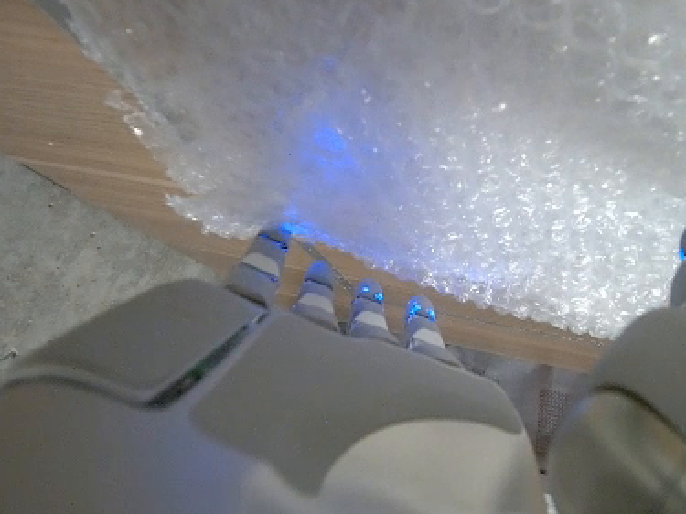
> How far from the camera would you say the spot at pixel column 6, row 21 is? [centimetres] Roughly is fine. Write numbers in words.
twenty centimetres
> Work out how far the spot at pixel column 107, row 125 is from the camera's viewpoint. [centimetres] Roughly is fine. Write numbers in words.
twenty-six centimetres
> farther from camera: the spot at pixel column 24, row 311 or the spot at pixel column 52, row 48?
the spot at pixel column 24, row 311
> Find the distance between the spot at pixel column 218, row 262 and the camera. [centimetres] Roughly is fine. Write numbers in words.
fifty-five centimetres
> Compute the depth of the spot at pixel column 6, row 39 in camera coordinates. [centimetres] Roughly is fine. Write numbers in words.
twenty-one centimetres
> Let me know the depth of the spot at pixel column 107, row 182. [centimetres] Roughly is fine. Write numbers in words.
thirty-seven centimetres
